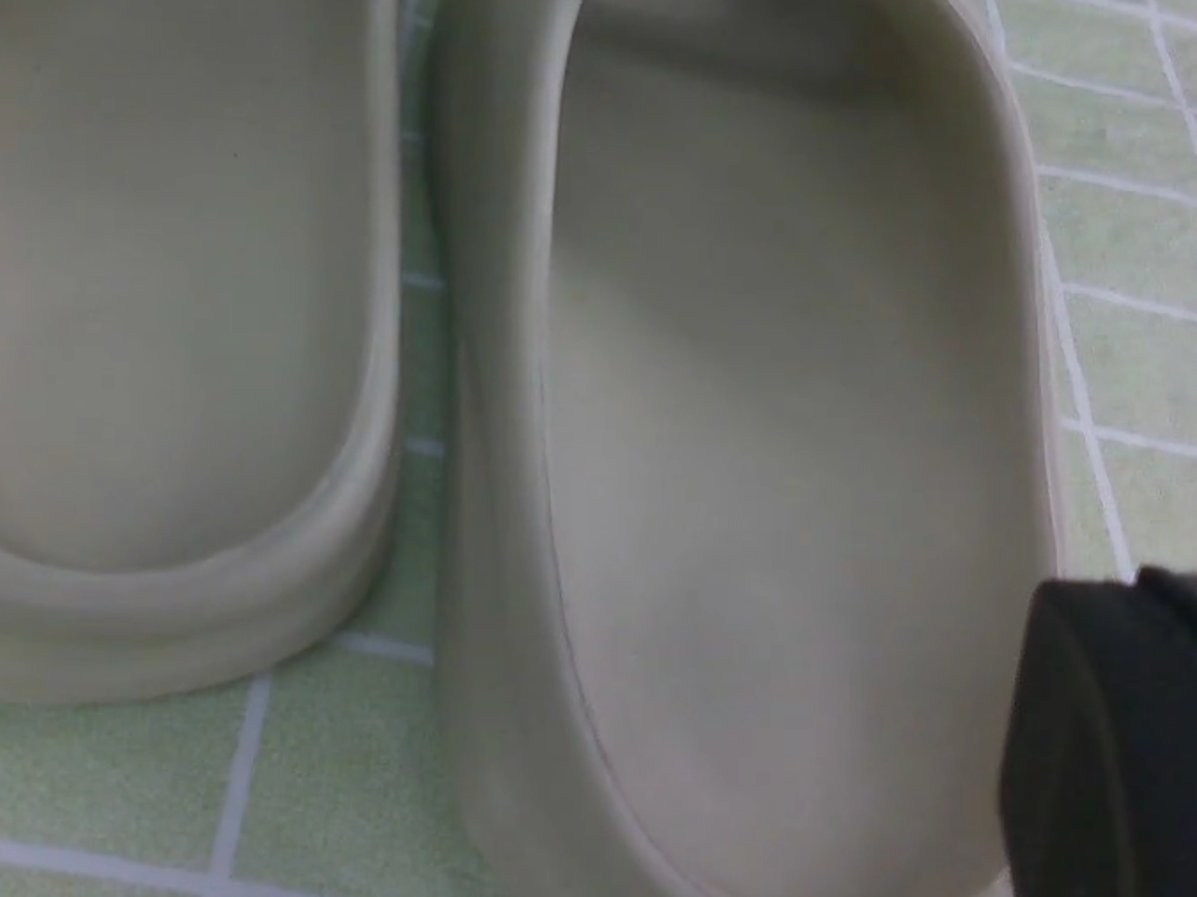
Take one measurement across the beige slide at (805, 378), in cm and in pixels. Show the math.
Real size ≈ 9.1 cm
Edge pixels: (453, 381), (1047, 377)
Apparent size = √((1047 - 453)² + (381 - 377)²) = 594 px
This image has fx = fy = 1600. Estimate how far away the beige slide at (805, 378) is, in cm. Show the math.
Depth = focal length · real size / apparent size = 1600 · 9.1 / 594 = 24.5 cm
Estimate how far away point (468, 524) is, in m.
0.22
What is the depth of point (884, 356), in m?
0.27
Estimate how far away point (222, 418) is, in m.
0.23
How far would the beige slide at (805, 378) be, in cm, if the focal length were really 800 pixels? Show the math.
Depth = focal length · real size / apparent size = 800 · 9.1 / 594 = 12.3 cm
